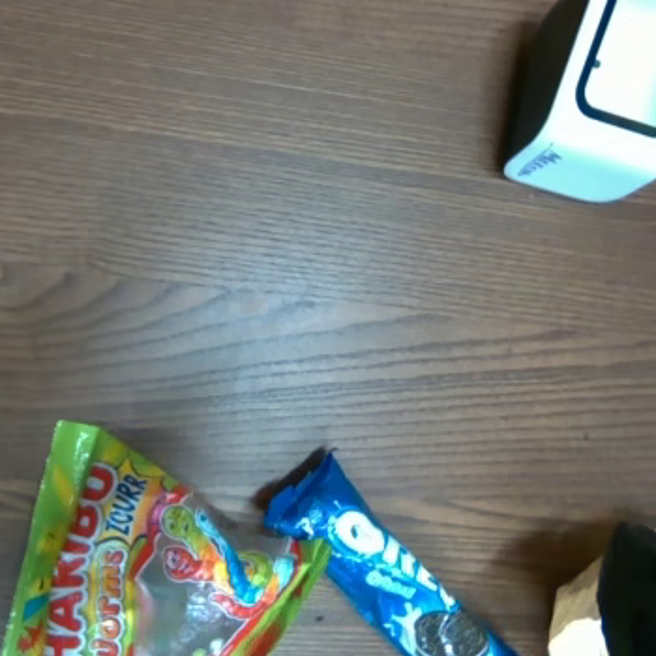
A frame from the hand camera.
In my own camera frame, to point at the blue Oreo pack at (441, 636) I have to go down.
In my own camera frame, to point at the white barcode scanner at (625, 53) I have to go up.
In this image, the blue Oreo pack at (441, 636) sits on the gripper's right.
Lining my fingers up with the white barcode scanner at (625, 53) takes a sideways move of two hundred two millimetres to the right.
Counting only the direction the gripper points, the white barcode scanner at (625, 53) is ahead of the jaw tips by three hundred twelve millimetres.
